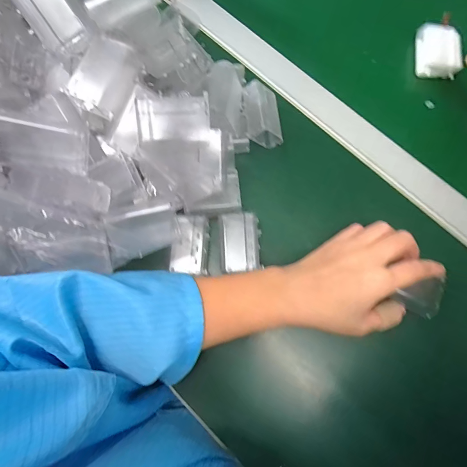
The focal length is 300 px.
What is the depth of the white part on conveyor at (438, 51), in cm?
35.0
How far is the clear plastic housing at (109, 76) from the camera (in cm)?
24.4
